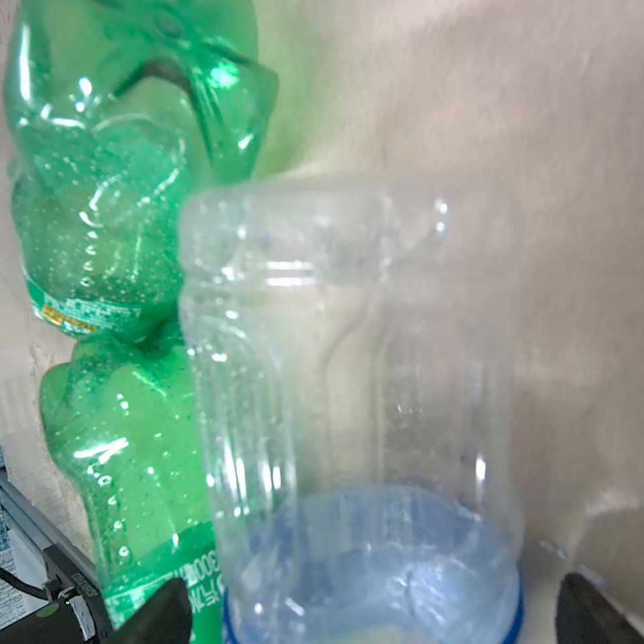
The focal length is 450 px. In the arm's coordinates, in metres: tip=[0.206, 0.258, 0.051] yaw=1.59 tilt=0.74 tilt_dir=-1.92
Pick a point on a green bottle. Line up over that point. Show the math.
Green bottle: pixel (137, 89)
Spot straight below the gripper: (367, 603)
Gap right in the image ≈ -0.042 m
Gap up in the image ≈ 0.096 m
Image right, in the arm's axes = (cos(yaw), sin(yaw)) = (cos(1.59), sin(1.59)) = (-0.019, 1.000)
Image up, in the arm's axes = (-sin(yaw), cos(yaw)) = (-1.000, -0.019)
Move = gap right × image right + gap up × image up = -0.042 × (-0.019, 1.000) + 0.096 × (-1.000, -0.019) = (-0.095, -0.044) m
Goal = tip + move = (0.206, 0.258) + (-0.095, -0.044) = (0.111, 0.214) m
Length of the move = √((-0.095)² + (-0.044)²) = 0.105 m
Lined up before the move (within 0.02 m)? 0.105 ≥ 0.02, so no
